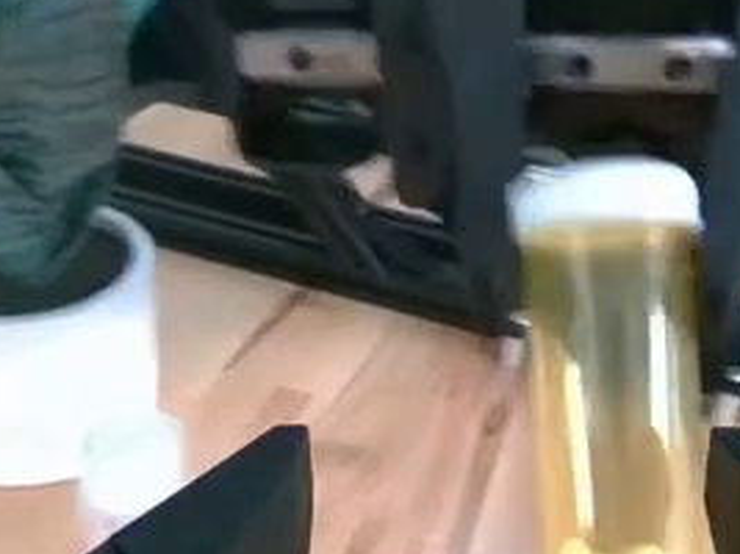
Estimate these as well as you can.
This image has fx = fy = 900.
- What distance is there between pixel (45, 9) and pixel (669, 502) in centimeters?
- 20.0 cm
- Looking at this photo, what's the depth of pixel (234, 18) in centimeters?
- It's 21.2 cm away.
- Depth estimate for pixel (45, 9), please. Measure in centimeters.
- Pixel (45, 9) sits about 23.9 cm away.
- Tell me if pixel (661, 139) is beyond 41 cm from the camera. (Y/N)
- N
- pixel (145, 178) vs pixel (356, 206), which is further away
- Pixel (145, 178), by depth.
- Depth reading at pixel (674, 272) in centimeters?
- Roughly 12.0 cm.
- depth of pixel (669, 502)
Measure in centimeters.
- Somewhere near 11.8 cm.
